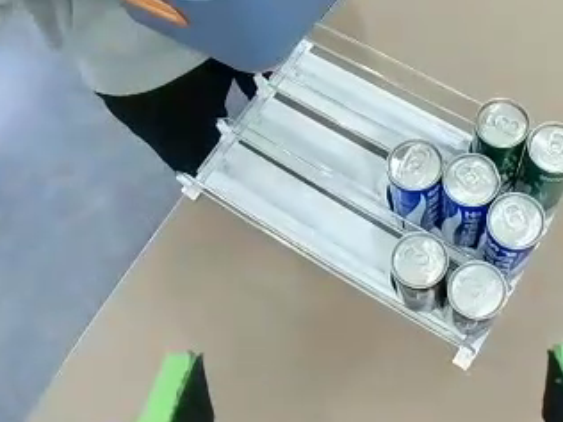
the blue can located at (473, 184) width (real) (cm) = 4
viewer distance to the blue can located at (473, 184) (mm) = 563
